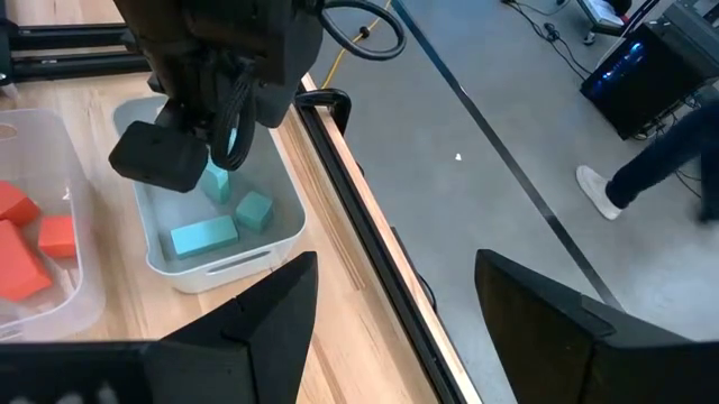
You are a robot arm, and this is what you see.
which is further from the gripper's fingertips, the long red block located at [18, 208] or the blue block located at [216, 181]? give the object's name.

the long red block

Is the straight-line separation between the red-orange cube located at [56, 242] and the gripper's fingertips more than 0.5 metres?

no

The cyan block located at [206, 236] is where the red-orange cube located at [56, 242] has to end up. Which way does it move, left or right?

right

